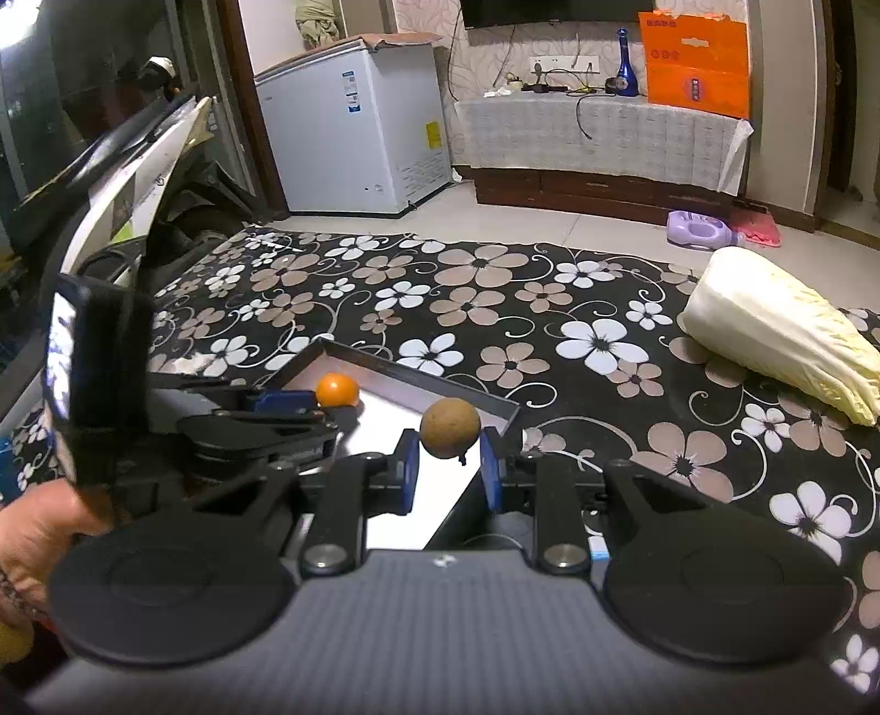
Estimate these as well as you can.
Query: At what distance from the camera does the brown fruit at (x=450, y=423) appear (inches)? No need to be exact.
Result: 5 in
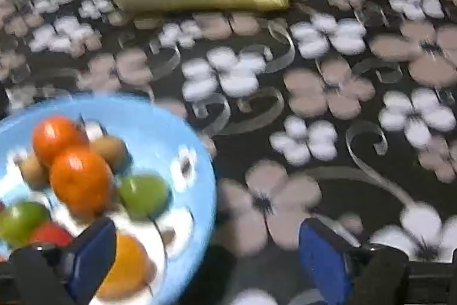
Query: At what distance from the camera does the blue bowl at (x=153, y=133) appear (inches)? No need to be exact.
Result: 12 in
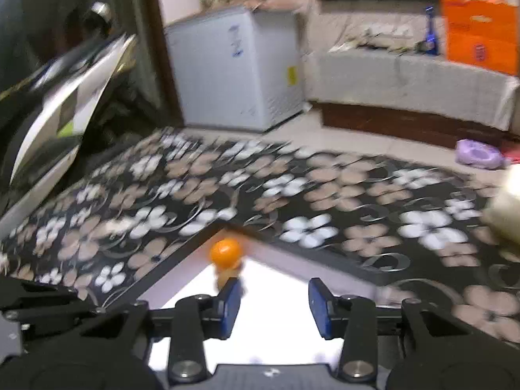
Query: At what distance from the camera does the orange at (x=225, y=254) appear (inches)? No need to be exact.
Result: 11 in
